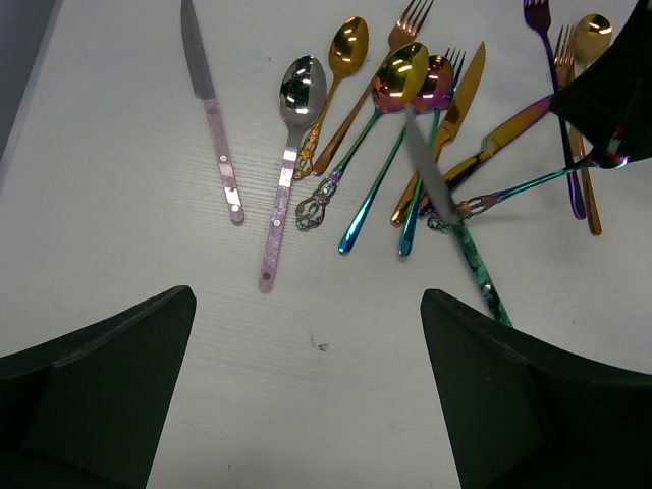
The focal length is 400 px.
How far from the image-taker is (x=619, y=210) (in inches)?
15.16

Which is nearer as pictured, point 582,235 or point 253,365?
point 253,365

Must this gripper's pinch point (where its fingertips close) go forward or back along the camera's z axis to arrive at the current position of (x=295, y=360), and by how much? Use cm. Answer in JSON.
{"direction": "forward", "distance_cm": 18.0}

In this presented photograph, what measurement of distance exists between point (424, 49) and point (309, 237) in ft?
0.657

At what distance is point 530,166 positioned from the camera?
38.3cm

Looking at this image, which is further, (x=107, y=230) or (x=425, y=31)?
(x=425, y=31)

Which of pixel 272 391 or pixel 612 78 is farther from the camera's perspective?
pixel 272 391

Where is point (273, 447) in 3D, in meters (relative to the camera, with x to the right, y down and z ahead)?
(-0.039, 0.157, 0.316)

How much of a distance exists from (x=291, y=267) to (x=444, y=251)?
0.138m

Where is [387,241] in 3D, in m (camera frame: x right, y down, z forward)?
(0.058, -0.008, 0.354)

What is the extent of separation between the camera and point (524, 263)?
1.199 ft

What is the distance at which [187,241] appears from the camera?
1.101 feet

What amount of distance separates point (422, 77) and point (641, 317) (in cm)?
30.3

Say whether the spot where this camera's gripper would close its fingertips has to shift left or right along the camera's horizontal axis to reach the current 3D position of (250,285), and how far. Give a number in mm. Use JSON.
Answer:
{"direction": "left", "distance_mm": 55}

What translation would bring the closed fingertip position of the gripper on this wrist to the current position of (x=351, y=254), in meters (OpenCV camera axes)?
(0.032, -0.014, 0.200)

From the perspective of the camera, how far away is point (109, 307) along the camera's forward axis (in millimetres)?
320

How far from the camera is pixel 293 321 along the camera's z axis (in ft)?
1.096

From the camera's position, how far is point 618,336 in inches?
14.30

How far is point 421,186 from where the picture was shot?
0.363 m

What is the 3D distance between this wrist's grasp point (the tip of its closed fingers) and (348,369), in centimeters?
20.3

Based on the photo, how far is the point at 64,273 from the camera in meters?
0.321

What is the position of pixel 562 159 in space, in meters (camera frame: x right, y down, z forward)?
(0.237, -0.090, 0.388)

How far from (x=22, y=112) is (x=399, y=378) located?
1.303 ft

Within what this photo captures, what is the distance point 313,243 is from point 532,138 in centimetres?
24.2

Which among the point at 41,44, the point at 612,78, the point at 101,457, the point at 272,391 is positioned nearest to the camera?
the point at 101,457

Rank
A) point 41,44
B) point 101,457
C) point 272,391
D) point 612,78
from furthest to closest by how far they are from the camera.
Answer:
point 41,44 > point 272,391 > point 612,78 > point 101,457

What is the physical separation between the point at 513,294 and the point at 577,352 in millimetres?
78
